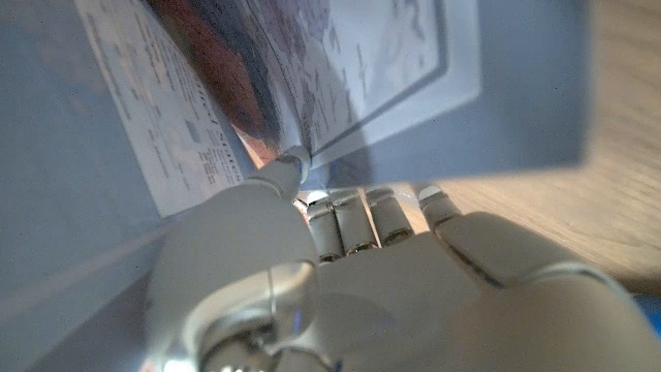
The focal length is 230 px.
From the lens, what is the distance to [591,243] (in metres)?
0.150

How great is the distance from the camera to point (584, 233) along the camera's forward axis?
14.7 centimetres

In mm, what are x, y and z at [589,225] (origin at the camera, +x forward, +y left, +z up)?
(141, -162, -19)

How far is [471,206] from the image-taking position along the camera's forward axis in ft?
0.631

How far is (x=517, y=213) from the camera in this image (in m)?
0.167

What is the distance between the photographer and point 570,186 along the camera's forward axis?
129 mm

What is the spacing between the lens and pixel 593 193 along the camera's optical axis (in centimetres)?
12.5

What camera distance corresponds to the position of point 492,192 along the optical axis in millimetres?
167

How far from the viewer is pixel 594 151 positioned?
0.109 metres

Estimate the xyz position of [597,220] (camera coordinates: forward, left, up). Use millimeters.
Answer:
(135, -160, -15)

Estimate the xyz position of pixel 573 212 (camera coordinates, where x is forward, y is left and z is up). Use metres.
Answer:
(0.140, -0.151, -0.011)

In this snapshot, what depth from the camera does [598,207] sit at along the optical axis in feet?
0.422
